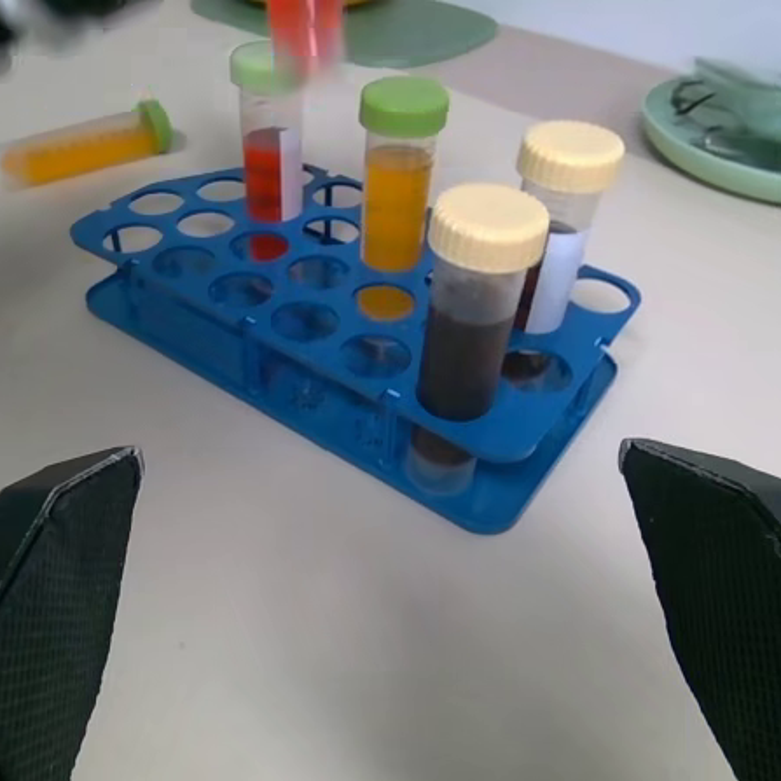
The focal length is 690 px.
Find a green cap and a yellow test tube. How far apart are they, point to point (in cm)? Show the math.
Green cap: pixel (402, 105), depth ~ 25.8 cm
Yellow test tube: pixel (123, 138), depth ~ 46.7 cm
Gap in the image plane ~ 17.8 cm
Depth gap = 46.7 - 25.8 = 20.9 cm
Straight-line distance = sqrt(gap in the image plane**2 + depth gap**2) = sqrt(17.8**2 + 20.9**2) = 27.5 cm
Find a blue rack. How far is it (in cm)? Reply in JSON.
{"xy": [275, 331], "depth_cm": 27.9}
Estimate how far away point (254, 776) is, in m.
0.195
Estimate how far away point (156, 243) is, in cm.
34.5
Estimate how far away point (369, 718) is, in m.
0.207
